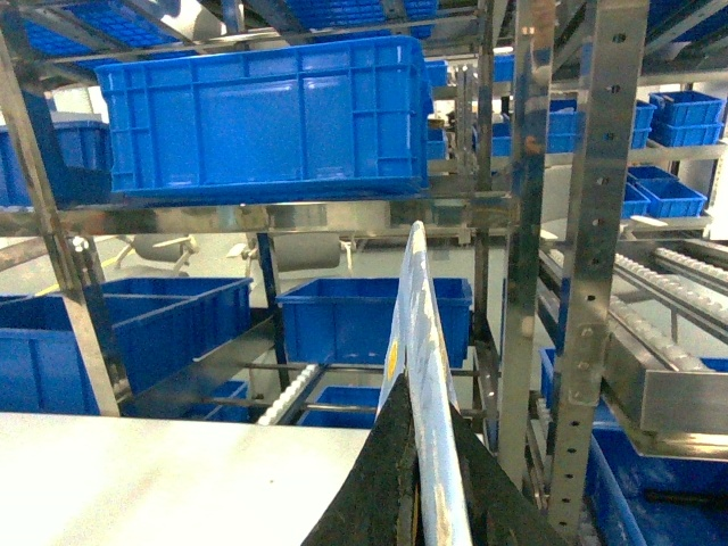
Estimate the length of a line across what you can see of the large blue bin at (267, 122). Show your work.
Real size ≈ 18.2 cm
Endpoints: (260, 51), (275, 201)
Size in the image = √((275 - 260)² + (201 - 51)²) = 151 px
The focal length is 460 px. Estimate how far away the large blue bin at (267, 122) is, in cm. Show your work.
Distance from the camera = focal length · real size / size in the image = 460 · 18.2 / 151 = 55.4 cm
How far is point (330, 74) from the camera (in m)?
0.547
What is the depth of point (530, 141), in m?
0.522
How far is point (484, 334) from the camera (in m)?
1.205
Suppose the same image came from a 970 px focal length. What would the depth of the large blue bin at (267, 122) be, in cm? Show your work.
Distance from the camera = focal length · real size / size in the image = 970 · 18.2 / 151 = 116.9 cm
